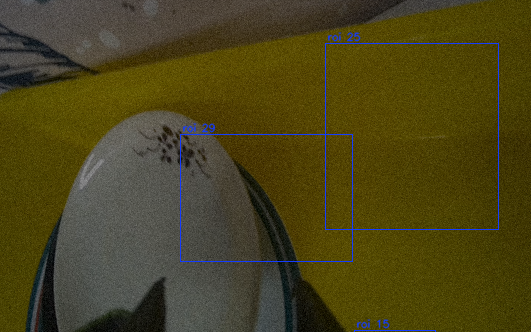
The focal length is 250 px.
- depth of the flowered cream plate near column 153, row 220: 0.144 m
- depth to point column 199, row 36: 0.189 m
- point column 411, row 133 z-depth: 0.172 m
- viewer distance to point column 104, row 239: 0.154 m
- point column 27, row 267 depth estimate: 0.175 m
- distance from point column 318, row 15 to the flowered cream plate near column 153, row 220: 0.200 m
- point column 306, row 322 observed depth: 0.085 m
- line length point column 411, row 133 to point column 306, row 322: 0.133 m
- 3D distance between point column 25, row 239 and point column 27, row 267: 0.020 m
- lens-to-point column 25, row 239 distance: 0.174 m
